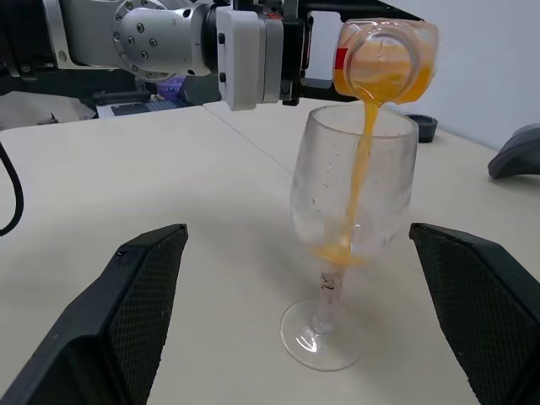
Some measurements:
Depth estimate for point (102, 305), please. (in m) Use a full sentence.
The distance from the camera to point (102, 305) is 0.060 m.
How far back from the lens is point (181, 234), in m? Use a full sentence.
The range from the camera to point (181, 234) is 0.099 m.
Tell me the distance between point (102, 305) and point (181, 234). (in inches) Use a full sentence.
A string stretched from point (102, 305) to point (181, 234) would measure 1.6 in.
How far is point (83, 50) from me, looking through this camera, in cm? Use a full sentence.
The depth of point (83, 50) is 23.3 cm.
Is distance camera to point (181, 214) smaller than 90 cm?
yes
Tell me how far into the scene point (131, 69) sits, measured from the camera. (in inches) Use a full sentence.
The distance from the camera to point (131, 69) is 9.3 in.
